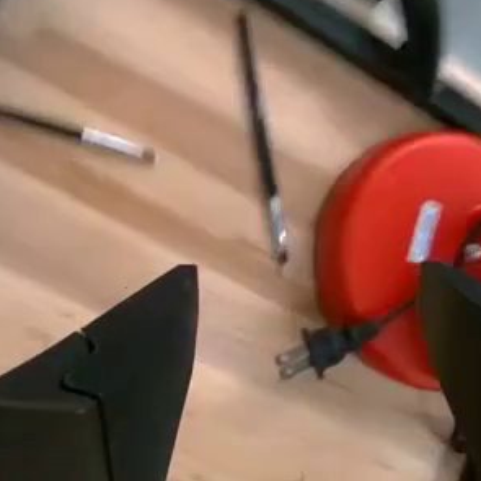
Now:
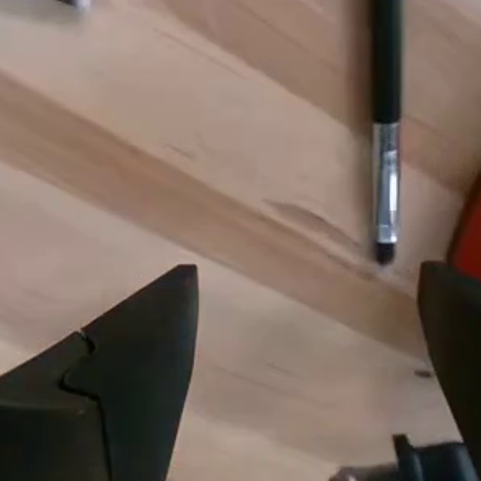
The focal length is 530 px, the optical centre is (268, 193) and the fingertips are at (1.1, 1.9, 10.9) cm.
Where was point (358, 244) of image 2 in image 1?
[271, 256]
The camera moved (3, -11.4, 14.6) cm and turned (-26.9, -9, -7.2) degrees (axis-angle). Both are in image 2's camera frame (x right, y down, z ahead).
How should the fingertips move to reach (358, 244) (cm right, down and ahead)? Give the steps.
In image 1: (271, 256)
Lens distortion: small
With the camera's turn undone = (271, 256) rotated by (26.9, 9, 7.2) degrees = (367, 4)
Disparity in y = 4 - 244 = -240 px
Pixels from centre = 4 - 193 = -189 px
Depth = (focal length × move down - pixels from centre × move ahead) / disparity = (530 × (-11.4) - (-189) × 14.6) / (-240) = (-6042 - (-2759.4)) / (-240) = -3282.6 / (-240) = 13.7 cm
Right of the camera = (x - centre x) × depth / focal length = (358 - 268) × 13.7 / 530 = 2.3 cm
Down from the camera = (y - centre y) × depth / focal length = (244 - 193) × 13.7 / 530 = 1.3 cm
Offset = (right, down, depth) - fingertips = (2.3, 1.3, 13.7) - (1.1, 1.9, 10.9) = (1.2, -0.6, 2.8) cm
Between the fingers? no
